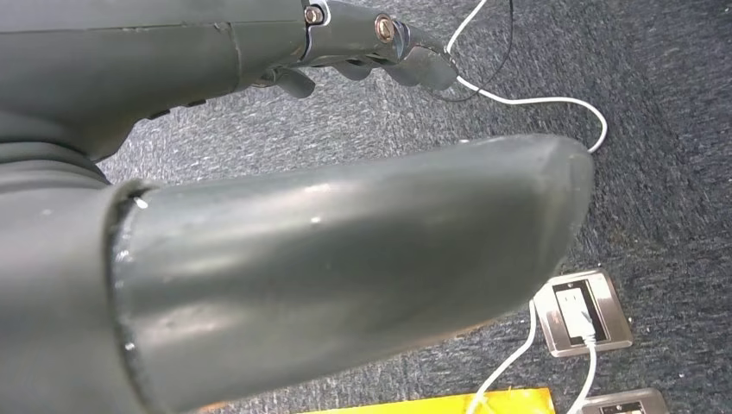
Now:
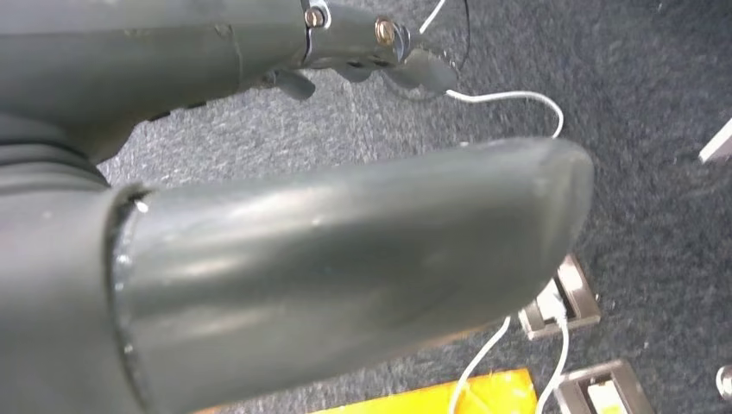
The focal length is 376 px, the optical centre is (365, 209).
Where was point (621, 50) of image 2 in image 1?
[677, 57]
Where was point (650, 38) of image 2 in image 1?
[712, 45]
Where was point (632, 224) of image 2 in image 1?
[675, 246]
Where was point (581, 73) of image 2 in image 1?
[630, 81]
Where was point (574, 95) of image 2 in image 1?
[620, 103]
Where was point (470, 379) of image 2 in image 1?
[488, 392]
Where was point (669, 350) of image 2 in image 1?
[707, 385]
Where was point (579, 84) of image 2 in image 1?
[627, 91]
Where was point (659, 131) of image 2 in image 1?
[713, 148]
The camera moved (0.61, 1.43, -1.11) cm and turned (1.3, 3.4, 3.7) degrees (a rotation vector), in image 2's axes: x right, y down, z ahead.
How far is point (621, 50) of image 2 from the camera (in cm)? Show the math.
Match in image 1: (677, 57)
Lens distortion: small
With the camera's turn undone = (677, 57) rotated by (-1.3, -3.4, -3.7) degrees = (629, 55)
Parallax in x = 629 - 621 = 8 px, too small to triangulate
Depth by eye ≈ 62.9 cm
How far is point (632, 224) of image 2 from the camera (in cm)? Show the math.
Match in image 1: (675, 246)
Lens distortion: small
With the camera's turn undone = (675, 246) rotated by (-1.3, -3.4, -3.7) degrees = (642, 234)
Parallax in x = 642 - 632 = 10 px
Pixels from centre = 642 - 365 = 277 px
Depth = (focal length · move right - pixels from centre · move ahead) / parallax = (376 · 0.61 - 277 · (-1.11)) / 10 = (229.36 - (-307.47)) / 10 = 536.83 / 10 = 53.7 cm
